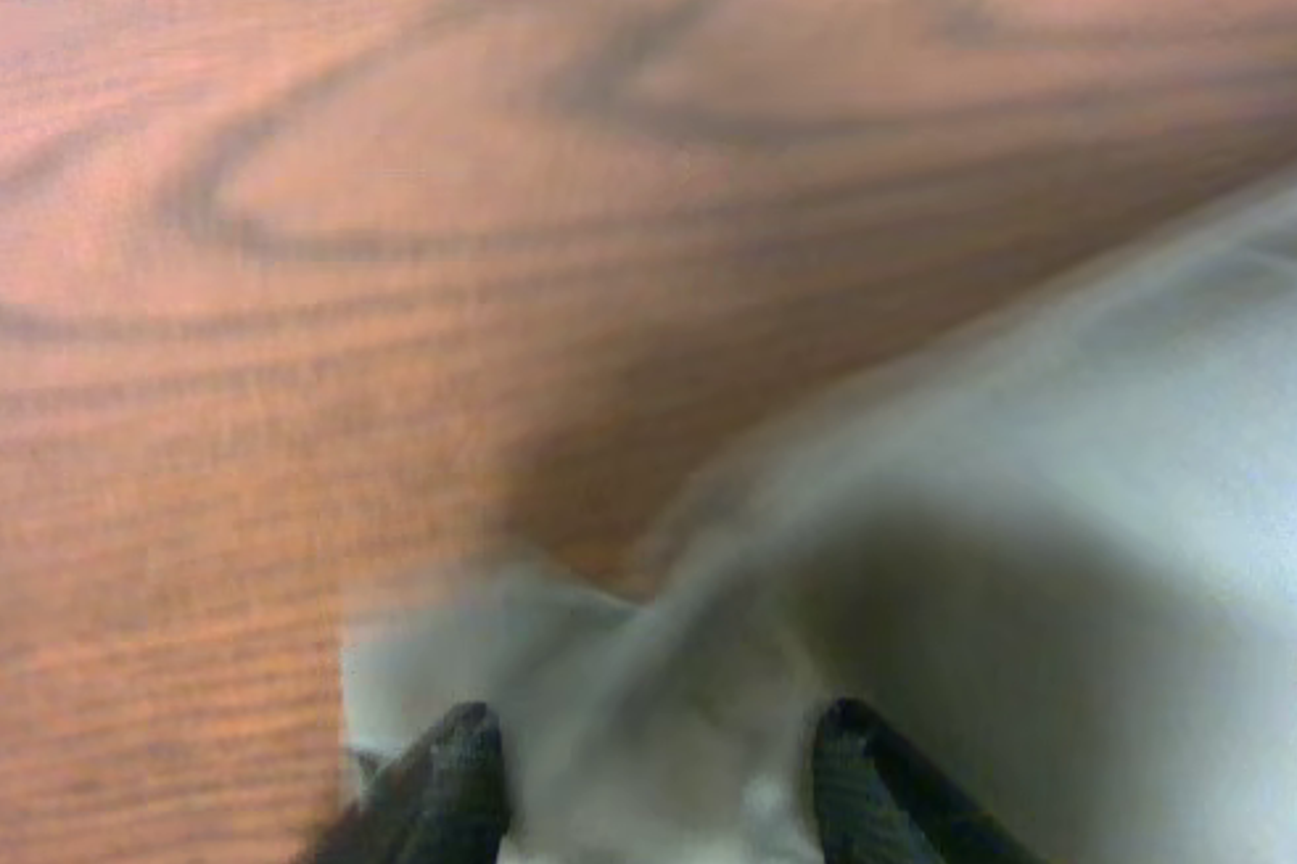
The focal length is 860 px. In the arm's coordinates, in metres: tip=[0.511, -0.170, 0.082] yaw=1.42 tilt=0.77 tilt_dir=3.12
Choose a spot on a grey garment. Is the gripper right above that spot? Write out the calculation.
Grey garment: pixel (1116, 542)
Spot straight below the gripper: (705, 731)
Offset right in the picture: about 0.083 m
Offset up in the picture: about 0.036 m
Picture right, in the arm's axes = (cos(yaw), sin(yaw)) = (cos(1.42), sin(1.42)) = (0.150, 0.989)
Picture up, in the arm's axes = (-sin(yaw), cos(yaw)) = (-0.989, 0.150)
Move = offset right * picture right + offset up * picture up = 0.083 * (0.150, 0.989) + 0.036 * (-0.989, 0.150) = (-0.023, 0.087) m
New position = tip + move = (0.511, -0.170) + (-0.023, 0.087) = (0.488, -0.083) m
Distance to move = sqrt((-0.023)^2 + 0.087^2) = 0.090 m
Lined up (within 0.02 m)? 0.090 >= 0.02, so no
